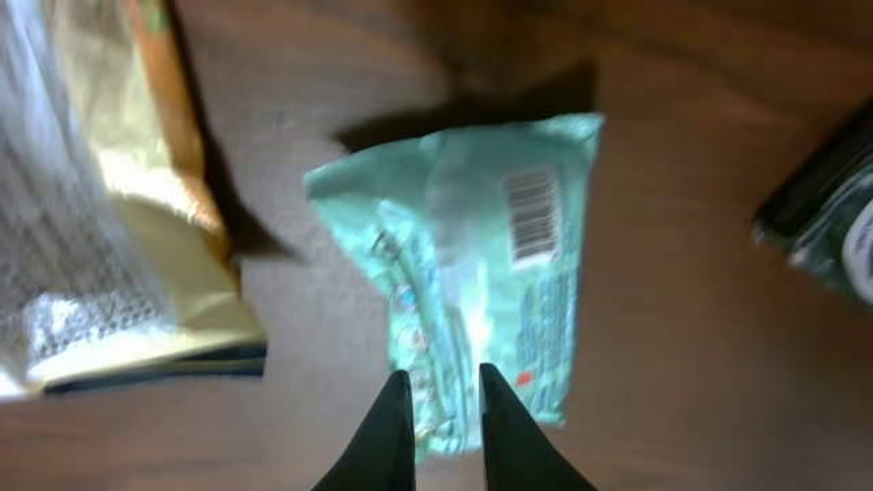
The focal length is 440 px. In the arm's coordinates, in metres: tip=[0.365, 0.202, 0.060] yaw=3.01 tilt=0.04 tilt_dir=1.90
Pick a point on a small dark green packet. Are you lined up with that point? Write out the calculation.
Small dark green packet: pixel (813, 218)
Where the gripper would land: (430, 303)
Error right in the image ≈ 0.114 m
Error up in the image ≈ 0.021 m
Image right, in the arm's axes = (cos(yaw), sin(yaw)) = (cos(3.01), sin(3.01)) = (-0.991, 0.131)
Image up, in the arm's axes = (-sin(yaw), cos(yaw)) = (-0.131, -0.991)
Move = error right · image right + error up · image up = 0.114 · (-0.991, 0.131) + 0.021 · (-0.131, -0.991) = (-0.116, -0.006) m
Goal = tip + move = (0.365, 0.202) + (-0.116, -0.006) = (0.249, 0.196) m
Distance to move = √((-0.116)² + (-0.006)²) = 0.116 m
Lined up (within 0.02 m)? 0.116 ≥ 0.02, so no
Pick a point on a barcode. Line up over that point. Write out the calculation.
Barcode: pixel (528, 188)
Where the gripper would land: (430, 303)
Error right in the image ≈ 0.027 m
Error up in the image ≈ 0.033 m
Image right, in the arm's axes = (cos(yaw), sin(yaw)) = (cos(3.01), sin(3.01)) = (-0.991, 0.131)
Image up, in the arm's axes = (-sin(yaw), cos(yaw)) = (-0.131, -0.991)
Move = error right · image right + error up · image up = 0.027 · (-0.991, 0.131) + 0.033 · (-0.131, -0.991) = (-0.031, -0.029) m
Goal = tip + move = (0.365, 0.202) + (-0.031, -0.029) = (0.334, 0.173) m
Distance to move = √((-0.031)² + (-0.029)²) = 0.042 m
Already lined up (within 0.02 m)? 0.042 ≥ 0.02, so no
